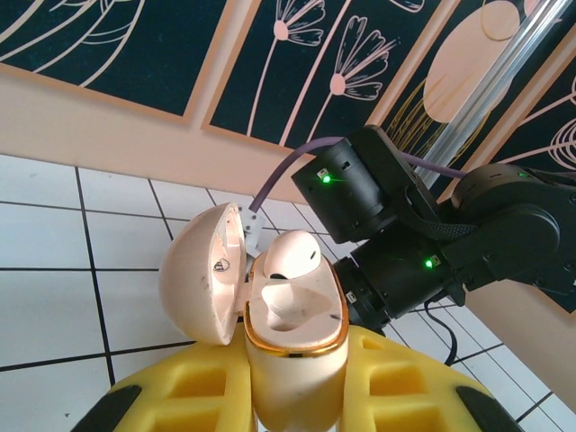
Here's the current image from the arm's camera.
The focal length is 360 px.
camera range to pixel (108, 103) ... 46 cm
pixel (463, 31) distance to camera ... 68 cm
farther object (pixel (63, 182) | pixel (29, 246)) ... pixel (63, 182)
nearer of pixel (97, 86) and pixel (135, 308) ... pixel (135, 308)
pixel (76, 260) depth ... 36 cm
